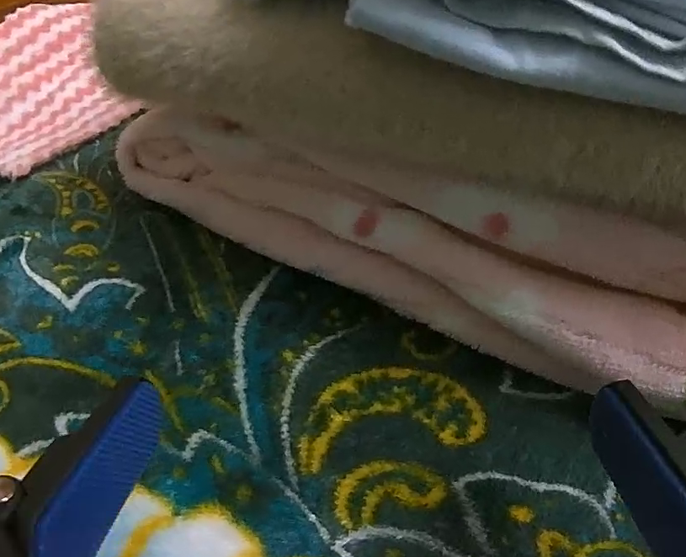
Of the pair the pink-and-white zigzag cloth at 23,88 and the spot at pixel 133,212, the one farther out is the pink-and-white zigzag cloth at 23,88.
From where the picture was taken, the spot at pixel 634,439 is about 3.4 inches away.
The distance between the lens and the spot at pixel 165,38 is 4.8 inches.
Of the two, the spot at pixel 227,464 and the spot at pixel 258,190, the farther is the spot at pixel 258,190.
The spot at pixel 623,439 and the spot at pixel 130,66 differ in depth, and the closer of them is the spot at pixel 623,439.
